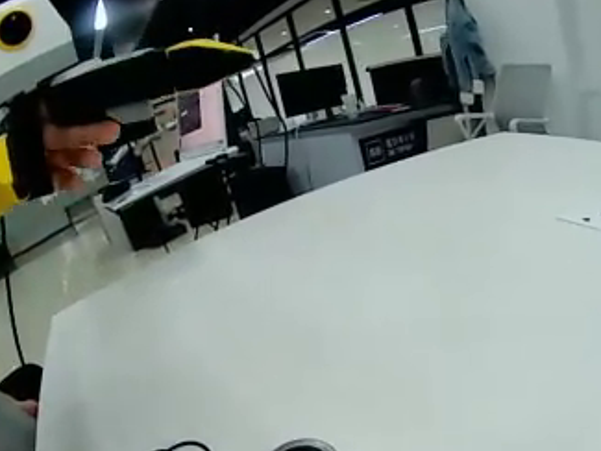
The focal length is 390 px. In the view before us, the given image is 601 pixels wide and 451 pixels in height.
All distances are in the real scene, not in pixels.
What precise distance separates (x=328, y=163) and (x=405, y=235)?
6.686 feet

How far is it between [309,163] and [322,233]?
211.7cm

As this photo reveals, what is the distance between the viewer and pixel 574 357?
0.189m

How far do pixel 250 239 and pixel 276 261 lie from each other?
122 mm

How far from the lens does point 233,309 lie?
370 millimetres

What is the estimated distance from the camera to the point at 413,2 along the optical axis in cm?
321.2

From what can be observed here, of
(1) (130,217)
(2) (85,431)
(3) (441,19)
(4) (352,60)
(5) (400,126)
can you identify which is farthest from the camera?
(4) (352,60)

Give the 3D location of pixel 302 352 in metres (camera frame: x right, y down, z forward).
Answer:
(0.001, 0.092, 0.274)

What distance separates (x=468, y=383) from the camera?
0.653 ft

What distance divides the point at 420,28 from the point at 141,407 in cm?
384.8

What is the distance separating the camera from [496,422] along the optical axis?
0.543 ft

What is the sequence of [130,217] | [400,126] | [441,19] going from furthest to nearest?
[130,217] → [441,19] → [400,126]

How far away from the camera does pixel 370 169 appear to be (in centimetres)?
225.1

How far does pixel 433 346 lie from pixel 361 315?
7.4 cm

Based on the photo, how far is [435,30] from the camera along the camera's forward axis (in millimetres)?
3164

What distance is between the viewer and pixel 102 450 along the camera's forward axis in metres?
0.218

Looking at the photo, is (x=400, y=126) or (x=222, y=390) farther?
(x=400, y=126)

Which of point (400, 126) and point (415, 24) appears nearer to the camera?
point (400, 126)

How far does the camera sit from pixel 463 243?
38.1cm

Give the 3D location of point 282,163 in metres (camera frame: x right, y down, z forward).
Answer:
(-0.131, -0.446, 2.779)

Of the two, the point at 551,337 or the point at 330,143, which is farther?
the point at 330,143

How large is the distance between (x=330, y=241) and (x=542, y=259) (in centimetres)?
25.0

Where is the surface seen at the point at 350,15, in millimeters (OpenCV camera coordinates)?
(512, -2378, 3898)
